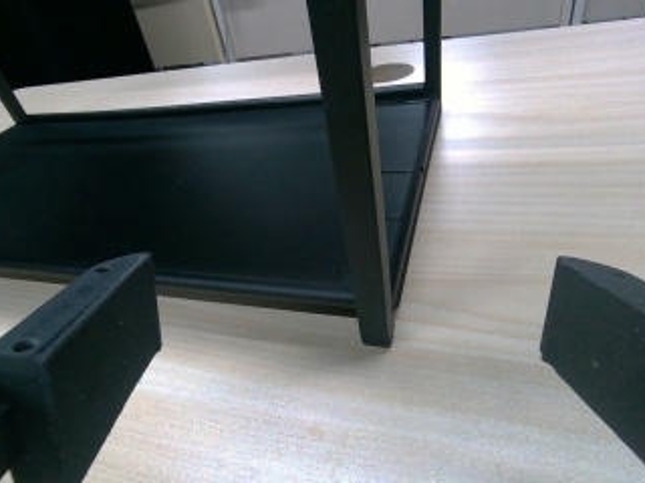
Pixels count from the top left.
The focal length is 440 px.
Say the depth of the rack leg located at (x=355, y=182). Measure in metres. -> 0.160 m
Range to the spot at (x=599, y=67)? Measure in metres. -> 0.444 m
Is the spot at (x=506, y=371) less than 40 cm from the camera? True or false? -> true
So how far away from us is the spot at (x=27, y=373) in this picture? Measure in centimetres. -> 5.9 cm
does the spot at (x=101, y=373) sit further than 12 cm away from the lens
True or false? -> false
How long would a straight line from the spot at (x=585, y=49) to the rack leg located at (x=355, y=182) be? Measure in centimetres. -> 47.4 cm
